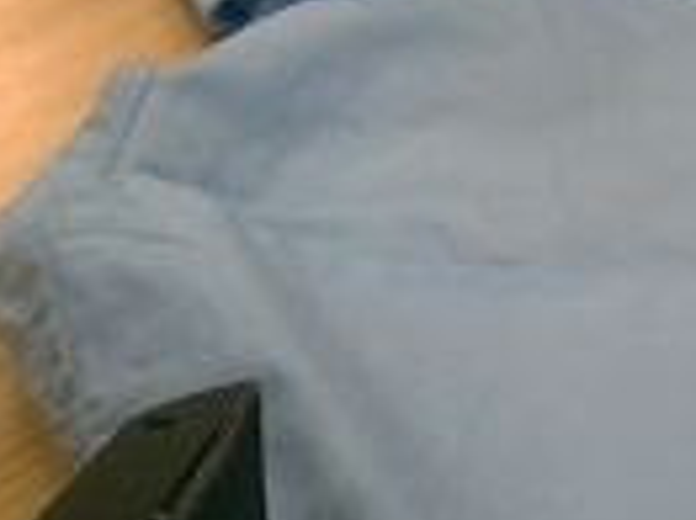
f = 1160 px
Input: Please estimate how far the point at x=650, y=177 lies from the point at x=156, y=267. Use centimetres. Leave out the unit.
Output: 7.8
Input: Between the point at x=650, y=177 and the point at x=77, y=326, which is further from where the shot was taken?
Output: point at x=650, y=177
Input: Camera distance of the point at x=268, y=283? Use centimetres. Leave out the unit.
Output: 14.9
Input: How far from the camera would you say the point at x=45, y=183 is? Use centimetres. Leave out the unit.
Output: 16.9
